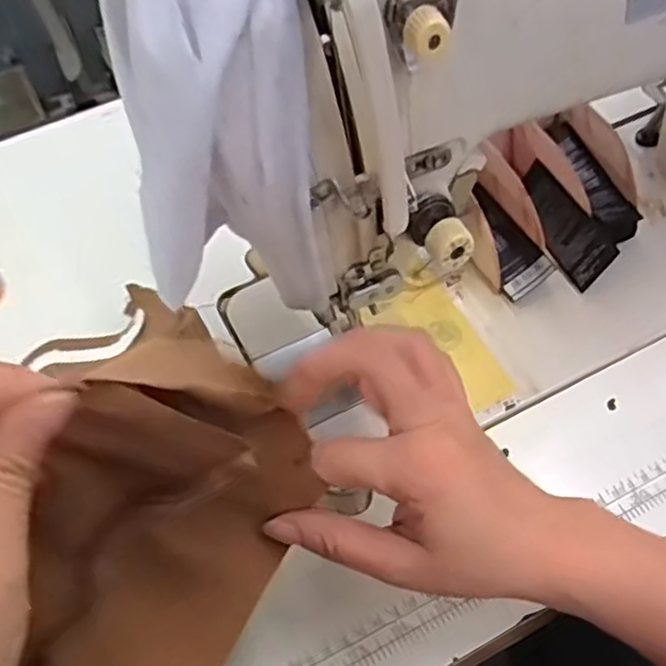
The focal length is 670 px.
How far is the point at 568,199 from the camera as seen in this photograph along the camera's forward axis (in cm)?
45.7

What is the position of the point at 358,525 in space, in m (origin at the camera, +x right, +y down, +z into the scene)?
(0.010, 0.076, 0.260)

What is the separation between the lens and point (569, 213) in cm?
45.5

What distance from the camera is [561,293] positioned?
1.446ft

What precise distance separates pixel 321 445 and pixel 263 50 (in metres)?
0.134

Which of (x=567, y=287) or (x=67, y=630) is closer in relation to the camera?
(x=67, y=630)

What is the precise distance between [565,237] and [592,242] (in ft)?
0.081

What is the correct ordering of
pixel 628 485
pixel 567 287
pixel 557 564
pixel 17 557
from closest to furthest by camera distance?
pixel 17 557
pixel 557 564
pixel 628 485
pixel 567 287

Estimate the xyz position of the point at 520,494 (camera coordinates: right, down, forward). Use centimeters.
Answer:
(7.6, 6.4, 25.6)

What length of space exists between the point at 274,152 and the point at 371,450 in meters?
0.116

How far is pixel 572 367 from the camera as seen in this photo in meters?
0.400

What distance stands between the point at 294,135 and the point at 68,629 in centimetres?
20.0

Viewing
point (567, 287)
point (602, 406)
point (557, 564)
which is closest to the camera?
point (557, 564)

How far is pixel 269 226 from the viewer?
0.987 ft

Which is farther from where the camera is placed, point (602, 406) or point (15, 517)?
point (602, 406)

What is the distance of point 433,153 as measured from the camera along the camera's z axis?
0.309 m

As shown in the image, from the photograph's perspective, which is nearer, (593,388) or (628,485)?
(628,485)

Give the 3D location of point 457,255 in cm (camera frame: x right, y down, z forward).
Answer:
(5.8, -3.3, 31.1)

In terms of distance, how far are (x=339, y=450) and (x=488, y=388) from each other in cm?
17.5

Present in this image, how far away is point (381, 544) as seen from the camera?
0.832 feet

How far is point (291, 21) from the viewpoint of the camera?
0.260 m

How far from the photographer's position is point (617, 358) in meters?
0.402

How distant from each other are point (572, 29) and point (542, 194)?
0.195 m
